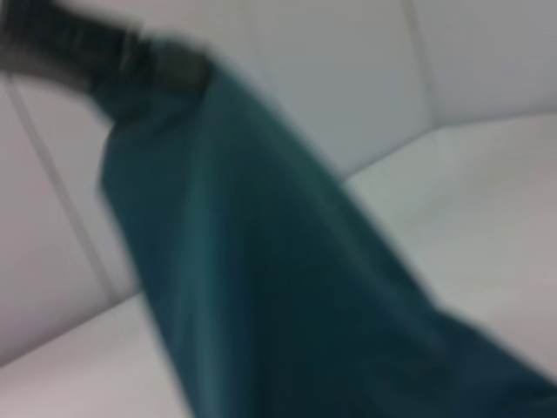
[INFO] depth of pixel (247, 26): 89cm.
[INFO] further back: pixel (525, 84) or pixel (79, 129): Pixel (525, 84).
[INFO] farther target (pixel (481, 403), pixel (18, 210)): Pixel (18, 210).
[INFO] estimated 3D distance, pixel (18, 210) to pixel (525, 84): 87cm.
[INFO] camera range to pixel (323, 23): 99cm.
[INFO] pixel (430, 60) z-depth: 110cm.
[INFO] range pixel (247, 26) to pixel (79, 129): 34cm.
